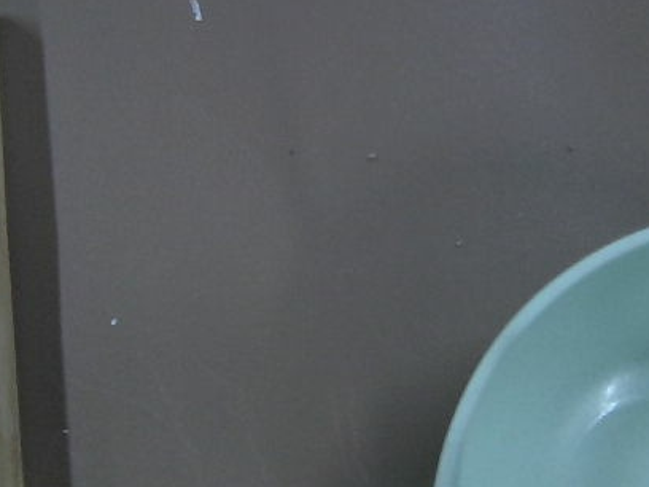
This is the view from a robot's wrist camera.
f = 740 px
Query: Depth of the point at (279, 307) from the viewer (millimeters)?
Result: 207
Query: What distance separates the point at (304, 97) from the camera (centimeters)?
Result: 21.7
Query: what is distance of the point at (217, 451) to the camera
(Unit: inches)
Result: 7.9
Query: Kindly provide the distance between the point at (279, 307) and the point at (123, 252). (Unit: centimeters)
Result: 4.7
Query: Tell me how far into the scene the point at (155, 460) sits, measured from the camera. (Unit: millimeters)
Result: 201
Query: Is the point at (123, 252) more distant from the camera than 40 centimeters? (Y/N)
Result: N
